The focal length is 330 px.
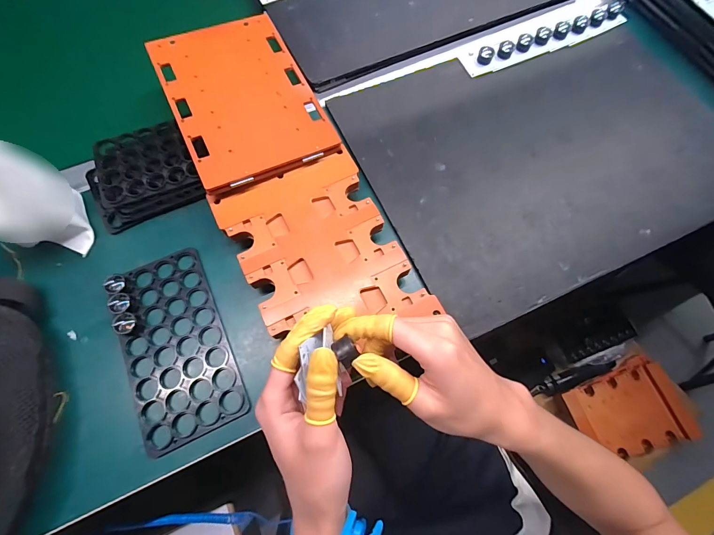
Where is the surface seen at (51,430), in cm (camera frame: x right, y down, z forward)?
(-28.4, 15.1, 31.0)

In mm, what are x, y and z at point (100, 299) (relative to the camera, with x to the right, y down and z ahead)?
(-287, 36, 373)

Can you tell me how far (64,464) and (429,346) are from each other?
35.0 cm

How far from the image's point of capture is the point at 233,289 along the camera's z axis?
1.224ft

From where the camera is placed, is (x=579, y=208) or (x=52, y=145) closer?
(x=579, y=208)

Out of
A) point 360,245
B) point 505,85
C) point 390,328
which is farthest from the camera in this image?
point 505,85

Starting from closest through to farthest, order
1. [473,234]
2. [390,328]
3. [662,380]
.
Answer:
[390,328], [473,234], [662,380]

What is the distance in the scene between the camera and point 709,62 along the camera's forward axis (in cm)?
47.5

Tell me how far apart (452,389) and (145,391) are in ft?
0.986

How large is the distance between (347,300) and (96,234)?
0.310 m

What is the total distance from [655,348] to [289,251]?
1.373m

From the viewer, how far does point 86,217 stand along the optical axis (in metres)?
0.396

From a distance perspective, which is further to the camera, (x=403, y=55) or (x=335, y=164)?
(x=403, y=55)

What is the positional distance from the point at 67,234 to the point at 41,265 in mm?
44

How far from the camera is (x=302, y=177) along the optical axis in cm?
38.3

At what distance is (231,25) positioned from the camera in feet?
1.428

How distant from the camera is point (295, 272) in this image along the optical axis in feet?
1.144

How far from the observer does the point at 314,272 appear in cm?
34.7

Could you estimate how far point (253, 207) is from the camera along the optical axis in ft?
1.220

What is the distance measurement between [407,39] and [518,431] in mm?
523

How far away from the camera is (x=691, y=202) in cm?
42.2

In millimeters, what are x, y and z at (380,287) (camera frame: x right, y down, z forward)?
(24, 21, 344)

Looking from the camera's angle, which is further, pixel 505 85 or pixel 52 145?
pixel 52 145
